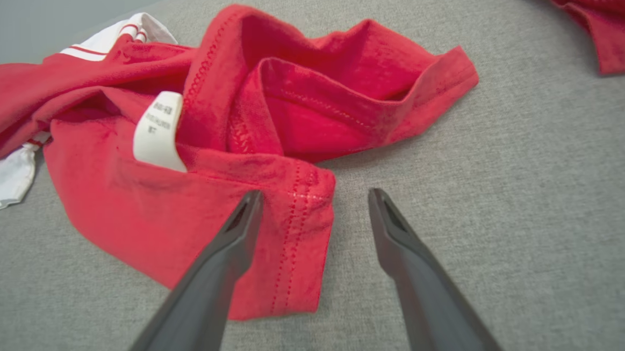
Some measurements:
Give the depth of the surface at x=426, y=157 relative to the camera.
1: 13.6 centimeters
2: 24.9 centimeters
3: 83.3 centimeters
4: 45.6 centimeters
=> 1
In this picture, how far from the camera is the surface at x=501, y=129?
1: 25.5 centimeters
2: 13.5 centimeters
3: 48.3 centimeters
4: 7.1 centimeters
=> 2
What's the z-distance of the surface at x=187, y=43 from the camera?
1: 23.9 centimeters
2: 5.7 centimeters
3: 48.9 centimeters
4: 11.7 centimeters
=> 1
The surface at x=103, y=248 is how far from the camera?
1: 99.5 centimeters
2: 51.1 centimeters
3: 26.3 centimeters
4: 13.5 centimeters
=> 4
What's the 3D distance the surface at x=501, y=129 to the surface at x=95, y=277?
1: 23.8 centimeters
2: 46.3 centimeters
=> 1
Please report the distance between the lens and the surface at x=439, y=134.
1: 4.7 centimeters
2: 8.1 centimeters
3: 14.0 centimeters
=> 3
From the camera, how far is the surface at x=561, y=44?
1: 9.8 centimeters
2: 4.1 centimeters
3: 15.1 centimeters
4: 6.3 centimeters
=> 3
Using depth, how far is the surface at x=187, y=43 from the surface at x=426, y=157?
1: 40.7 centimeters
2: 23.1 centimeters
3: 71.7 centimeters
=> 2
